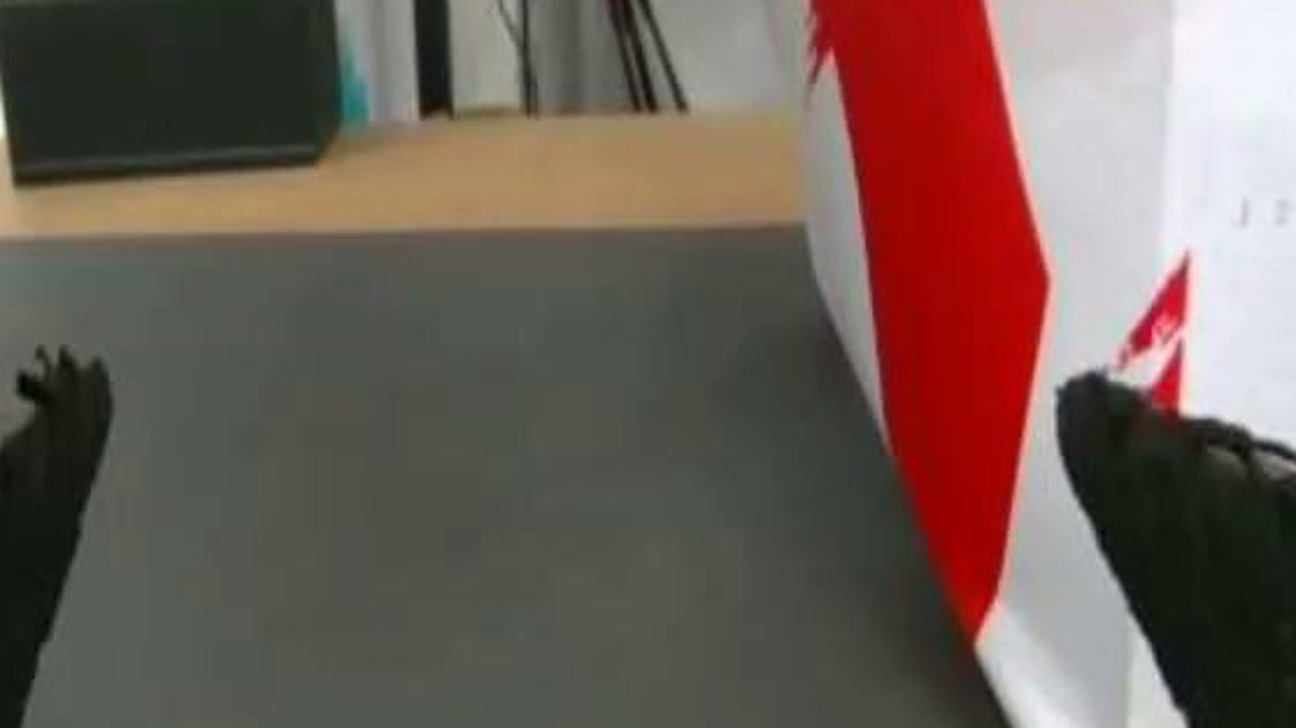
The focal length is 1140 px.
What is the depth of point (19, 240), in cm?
63.0
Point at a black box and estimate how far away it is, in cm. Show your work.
Position in the image: (191, 59)
Edges: (1, 79), (335, 53)
Apparent size = sqrt((335 - 1)^2 + (79 - 53)^2) = 335 px
Real size ≈ 21.3 cm
Distance from the camera = focal length * real size / apparent size = 1140 * 21.3 / 335 = 72.5 cm
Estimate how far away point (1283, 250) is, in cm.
18.4
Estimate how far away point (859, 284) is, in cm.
26.2
